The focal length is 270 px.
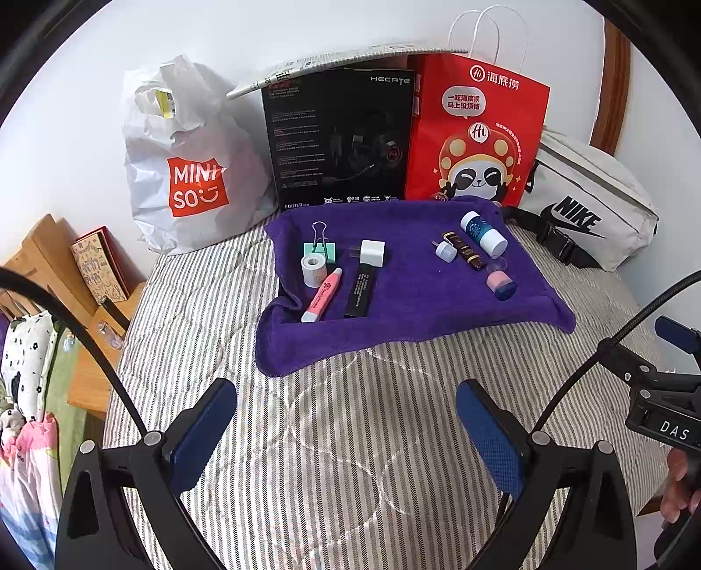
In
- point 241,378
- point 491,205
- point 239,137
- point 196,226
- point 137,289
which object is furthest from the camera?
point 137,289

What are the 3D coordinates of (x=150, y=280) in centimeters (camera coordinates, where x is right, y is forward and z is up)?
(-31.8, 35.0, 3.8)

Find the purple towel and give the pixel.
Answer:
(394, 307)

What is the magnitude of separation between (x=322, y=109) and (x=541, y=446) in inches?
15.75

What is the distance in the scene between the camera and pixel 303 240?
1.206ft

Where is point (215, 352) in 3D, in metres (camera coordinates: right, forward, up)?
(-0.148, 0.275, -0.055)

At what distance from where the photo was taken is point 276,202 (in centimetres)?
42.0

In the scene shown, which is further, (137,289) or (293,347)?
(137,289)

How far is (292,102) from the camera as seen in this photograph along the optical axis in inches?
11.07

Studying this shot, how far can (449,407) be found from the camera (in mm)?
233

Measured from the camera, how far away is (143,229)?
33.5cm

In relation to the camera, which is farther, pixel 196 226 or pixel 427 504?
pixel 196 226

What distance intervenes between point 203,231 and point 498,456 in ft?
1.364

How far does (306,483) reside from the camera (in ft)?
0.635

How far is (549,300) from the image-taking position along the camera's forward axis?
0.262 meters

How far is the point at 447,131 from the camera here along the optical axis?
315 mm

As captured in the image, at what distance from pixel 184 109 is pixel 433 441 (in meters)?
0.413

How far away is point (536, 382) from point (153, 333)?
477mm
